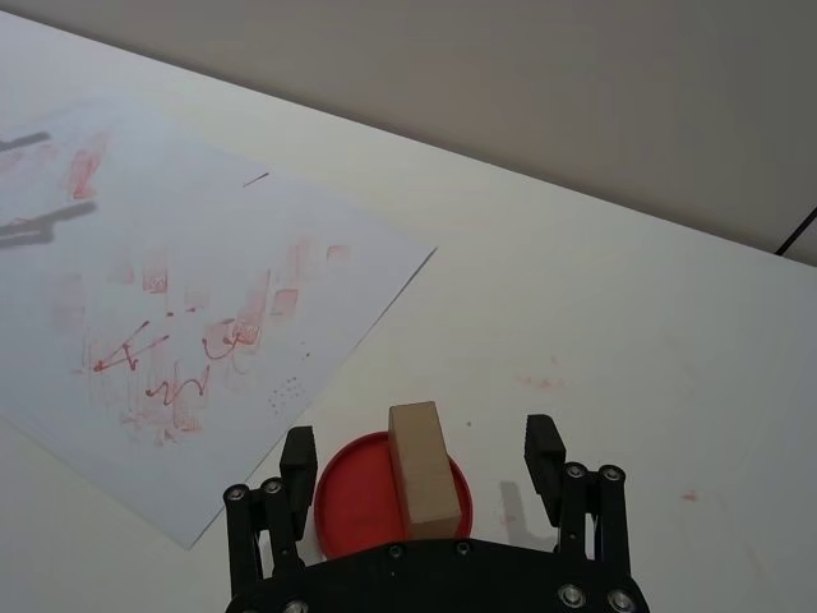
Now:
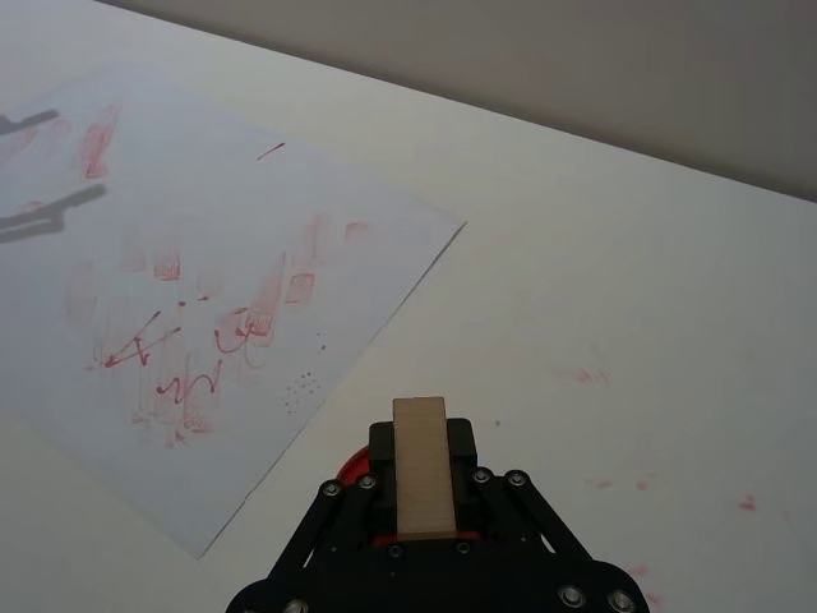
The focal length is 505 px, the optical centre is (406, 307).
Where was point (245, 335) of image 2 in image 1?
[232, 343]
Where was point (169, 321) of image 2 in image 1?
[157, 329]
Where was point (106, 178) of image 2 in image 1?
[94, 198]
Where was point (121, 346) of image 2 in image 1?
[110, 352]
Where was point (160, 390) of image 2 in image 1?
[149, 392]
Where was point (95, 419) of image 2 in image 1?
[83, 420]
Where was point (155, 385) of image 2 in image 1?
[144, 388]
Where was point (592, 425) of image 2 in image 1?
hidden
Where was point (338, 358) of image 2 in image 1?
[322, 365]
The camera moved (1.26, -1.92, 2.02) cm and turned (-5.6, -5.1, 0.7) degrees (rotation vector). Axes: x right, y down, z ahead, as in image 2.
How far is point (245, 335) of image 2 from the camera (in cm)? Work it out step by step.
Same point in image 1: (232, 343)
Lens distortion: small
With the camera's turn undone = (232, 343) rotated by (5.6, 5.1, -0.7) degrees = (281, 295)
Disparity in y = 295 - 335 = -40 px
Pixels from centre = 295 - 307 = -12 px
Depth = (focal length * move down - pixels from centre * move ahead) / disparity = (505 * (-1.92) - (-12) * 2.02) / (-40) = (-969.6 - (-24.24)) / (-40) = -945.36 / (-40) = 23.6 cm
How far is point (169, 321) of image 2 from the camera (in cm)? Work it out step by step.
Same point in image 1: (157, 329)
Lens distortion: small
With the camera's turn undone = (157, 329) rotated by (5.6, 5.1, -0.7) degrees = (211, 282)
Disparity in x = 211 - 169 = 42 px
Pixels from centre = 211 - 406 = -195 px
Depth = (focal length * move right - pixels from centre * move ahead) / disparity = (505 * 1.26 - (-195) * 2.02) / 42 = (636.3 - (-393.9)) / 42 = 1030.2 / 42 = 24.5 cm
